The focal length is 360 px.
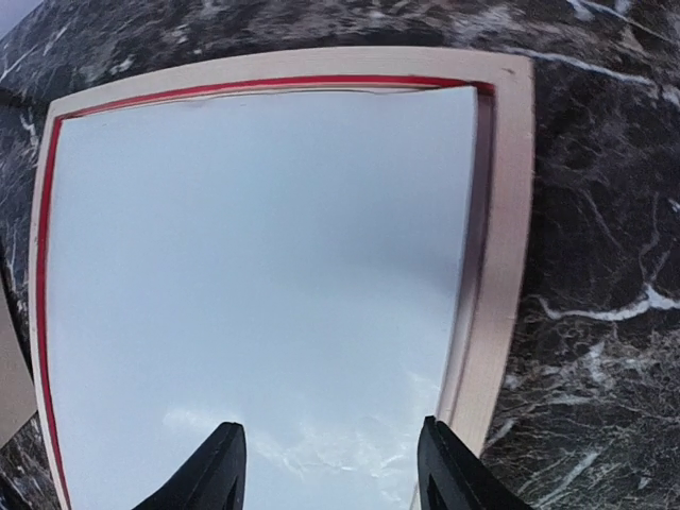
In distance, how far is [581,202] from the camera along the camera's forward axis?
0.439 feet

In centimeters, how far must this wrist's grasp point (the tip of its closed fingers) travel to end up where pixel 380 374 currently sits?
7.1

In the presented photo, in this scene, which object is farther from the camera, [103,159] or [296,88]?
[103,159]

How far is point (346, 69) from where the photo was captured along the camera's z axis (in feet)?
0.484

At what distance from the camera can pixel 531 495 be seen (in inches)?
5.45

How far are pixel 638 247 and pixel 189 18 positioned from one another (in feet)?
0.958

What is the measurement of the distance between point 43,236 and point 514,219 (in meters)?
0.317

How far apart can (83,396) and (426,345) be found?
0.863 feet

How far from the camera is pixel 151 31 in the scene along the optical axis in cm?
20.9

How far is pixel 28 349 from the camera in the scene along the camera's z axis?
0.267 m

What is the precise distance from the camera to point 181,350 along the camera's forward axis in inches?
7.57

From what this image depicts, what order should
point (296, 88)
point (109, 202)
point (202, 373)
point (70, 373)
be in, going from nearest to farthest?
point (296, 88) → point (202, 373) → point (109, 202) → point (70, 373)

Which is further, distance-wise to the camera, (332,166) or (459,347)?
(332,166)

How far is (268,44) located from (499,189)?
0.146m

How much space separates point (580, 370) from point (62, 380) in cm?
36.2

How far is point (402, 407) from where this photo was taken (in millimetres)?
158

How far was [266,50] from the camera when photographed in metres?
0.179

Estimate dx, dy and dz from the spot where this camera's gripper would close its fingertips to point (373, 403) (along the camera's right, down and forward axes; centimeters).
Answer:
(2.0, 1.7, 6.7)

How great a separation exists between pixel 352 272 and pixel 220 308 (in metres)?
0.073

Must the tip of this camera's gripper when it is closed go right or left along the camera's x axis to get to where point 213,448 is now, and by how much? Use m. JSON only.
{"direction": "left", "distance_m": 0.029}

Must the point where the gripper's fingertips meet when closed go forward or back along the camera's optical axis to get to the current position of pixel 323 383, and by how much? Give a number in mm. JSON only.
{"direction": "forward", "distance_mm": 73}

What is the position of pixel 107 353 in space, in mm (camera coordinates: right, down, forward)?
(-157, 69, 217)

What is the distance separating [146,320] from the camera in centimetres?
20.1

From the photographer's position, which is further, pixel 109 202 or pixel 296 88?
pixel 109 202

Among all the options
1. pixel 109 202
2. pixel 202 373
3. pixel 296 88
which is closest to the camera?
pixel 296 88

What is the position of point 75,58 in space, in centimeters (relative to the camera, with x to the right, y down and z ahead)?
(-23.1, -17.9, 24.1)

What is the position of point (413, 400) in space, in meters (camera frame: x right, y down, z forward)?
(0.039, 0.066, 0.156)
